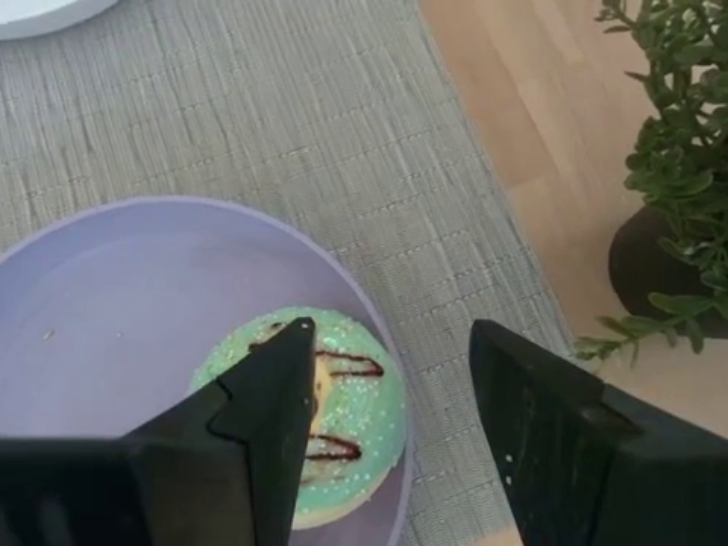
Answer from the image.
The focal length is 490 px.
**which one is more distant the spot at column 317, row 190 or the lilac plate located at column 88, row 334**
The spot at column 317, row 190 is more distant.

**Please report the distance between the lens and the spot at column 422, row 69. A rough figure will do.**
27 centimeters, roughly.

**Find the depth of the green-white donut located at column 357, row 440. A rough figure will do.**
It's about 17 centimeters away.

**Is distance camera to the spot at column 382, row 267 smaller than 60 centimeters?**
yes

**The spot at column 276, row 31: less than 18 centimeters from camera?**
no

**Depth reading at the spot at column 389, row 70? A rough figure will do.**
It's roughly 27 centimeters from the lens.

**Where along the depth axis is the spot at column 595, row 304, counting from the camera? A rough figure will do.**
Approximately 25 centimeters.

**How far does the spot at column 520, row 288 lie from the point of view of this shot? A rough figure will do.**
Close to 25 centimeters.

